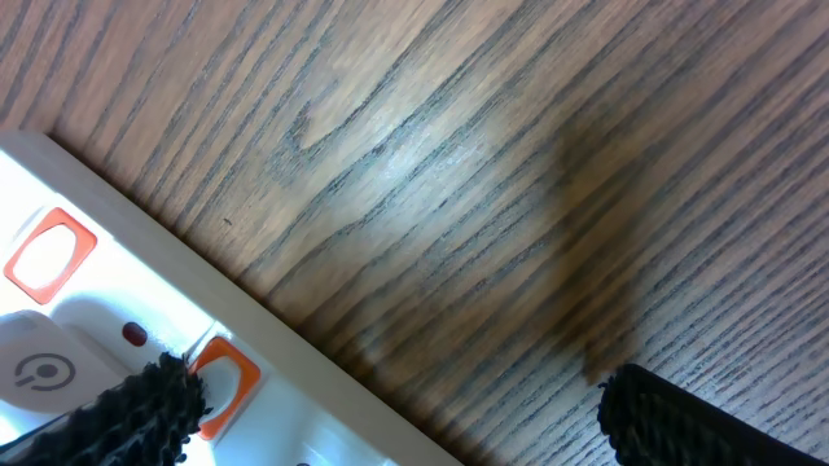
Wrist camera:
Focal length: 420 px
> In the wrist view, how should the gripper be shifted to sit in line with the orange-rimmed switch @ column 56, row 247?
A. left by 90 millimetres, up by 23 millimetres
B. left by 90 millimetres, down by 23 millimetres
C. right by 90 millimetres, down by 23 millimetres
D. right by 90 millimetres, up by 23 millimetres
A. left by 90 millimetres, up by 23 millimetres
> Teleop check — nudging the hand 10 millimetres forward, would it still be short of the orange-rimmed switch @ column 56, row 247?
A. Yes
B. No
A. Yes
